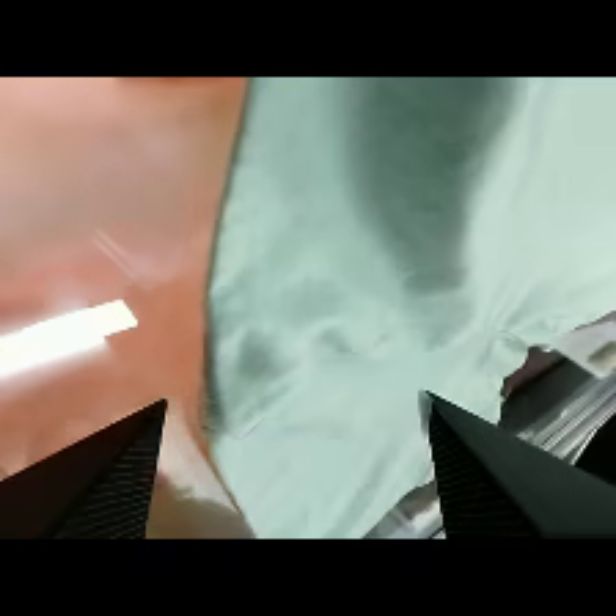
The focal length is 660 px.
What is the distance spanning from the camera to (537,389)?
0.52m

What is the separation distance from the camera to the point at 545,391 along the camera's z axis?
536 millimetres

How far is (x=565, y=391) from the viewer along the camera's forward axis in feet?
1.83

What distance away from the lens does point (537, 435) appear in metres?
0.55
